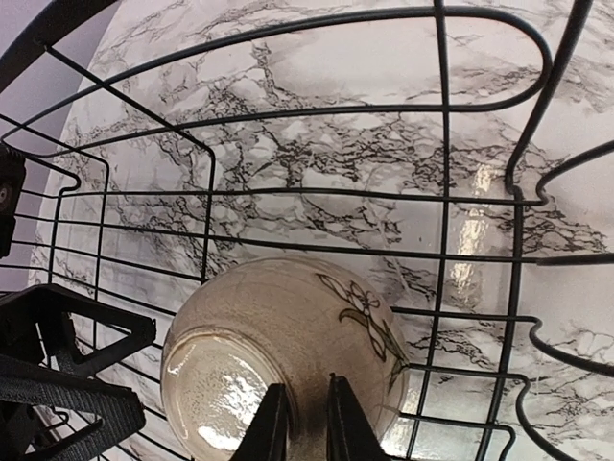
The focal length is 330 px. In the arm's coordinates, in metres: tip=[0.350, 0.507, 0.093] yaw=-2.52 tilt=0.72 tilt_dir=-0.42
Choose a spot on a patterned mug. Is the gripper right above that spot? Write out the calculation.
Patterned mug: at (291, 321)
Going straight down, the gripper lands at: (302, 395)
Gap right in the image ≈ -0.005 m
Gap up in the image ≈ 0.023 m
Image right, in the arm's axes = (cos(yaw), sin(yaw)) = (cos(-2.52), sin(-2.52)) = (-0.813, -0.582)
Image up, in the arm's axes = (-sin(yaw), cos(yaw)) = (0.582, -0.813)
Move = gap right × image right + gap up × image up = -0.005 × (-0.813, -0.582) + 0.023 × (0.582, -0.813) = (0.017, -0.016) m
Goal = tip + move = (0.350, 0.507) + (0.017, -0.016) = (0.367, 0.491) m
Length of the move = √(0.017² + (-0.016)²) = 0.023 m
Lined up (within 0.02 m)? 0.023 ≥ 0.02, so no
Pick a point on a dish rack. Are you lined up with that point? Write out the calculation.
Dish rack: at (62, 16)
Going straight down, the gripper lands at: (302, 395)
Gap right in the image ≈ -0.055 m
Gap up in the image ≈ 0.117 m
Image right, in the arm's axes = (cos(yaw), sin(yaw)) = (cos(-2.52), sin(-2.52)) = (-0.813, -0.582)
Image up, in the arm's axes = (-sin(yaw), cos(yaw)) = (0.582, -0.813)
Move = gap right × image right + gap up × image up = -0.055 × (-0.813, -0.582) + 0.117 × (0.582, -0.813) = (0.113, -0.063) m
Goal = tip + move = (0.350, 0.507) + (0.113, -0.063) = (0.463, 0.444) m
Length of the move = √(0.113² + (-0.063)²) = 0.129 m
Lined up (within 0.02 m)? 0.129 ≥ 0.02, so no
